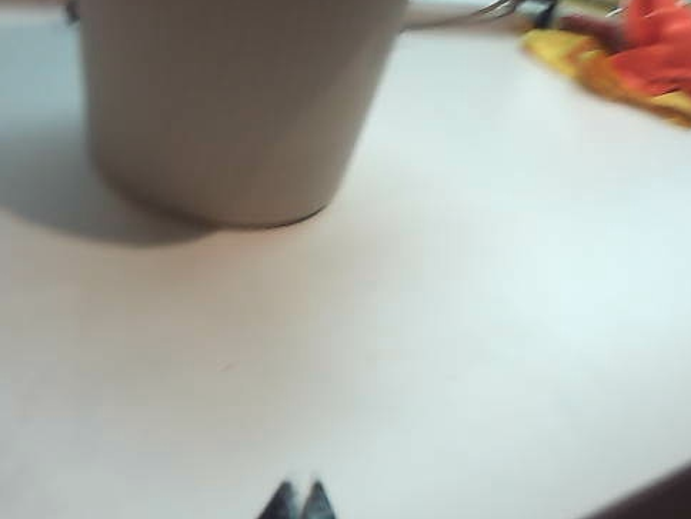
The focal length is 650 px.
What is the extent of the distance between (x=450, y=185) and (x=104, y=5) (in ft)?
1.02

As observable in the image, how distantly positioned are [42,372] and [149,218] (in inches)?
5.34

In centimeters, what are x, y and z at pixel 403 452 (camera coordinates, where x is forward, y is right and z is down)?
(33.9, 3.0, 10.0)

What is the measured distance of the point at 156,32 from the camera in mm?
350

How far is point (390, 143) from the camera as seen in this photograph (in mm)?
590

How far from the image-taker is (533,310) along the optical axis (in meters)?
0.46

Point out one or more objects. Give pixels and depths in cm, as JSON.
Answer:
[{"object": "trash can", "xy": [233, 75], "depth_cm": 35.7}, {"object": "white table", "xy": [468, 332], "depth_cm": 42.3}]

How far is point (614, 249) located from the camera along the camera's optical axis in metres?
0.55

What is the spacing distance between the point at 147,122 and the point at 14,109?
15.6cm

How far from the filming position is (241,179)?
0.41 meters

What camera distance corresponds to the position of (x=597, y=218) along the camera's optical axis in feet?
1.91

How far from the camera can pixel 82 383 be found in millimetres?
323

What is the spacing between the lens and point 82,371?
0.33 m

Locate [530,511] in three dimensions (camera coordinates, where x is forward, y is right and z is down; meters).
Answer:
(0.331, 0.094, 0.128)

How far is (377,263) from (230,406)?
0.16m

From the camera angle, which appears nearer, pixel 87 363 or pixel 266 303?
pixel 87 363

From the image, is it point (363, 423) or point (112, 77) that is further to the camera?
point (112, 77)

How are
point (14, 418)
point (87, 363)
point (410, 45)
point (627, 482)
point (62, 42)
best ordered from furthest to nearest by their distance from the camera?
point (410, 45) > point (62, 42) > point (627, 482) > point (87, 363) > point (14, 418)
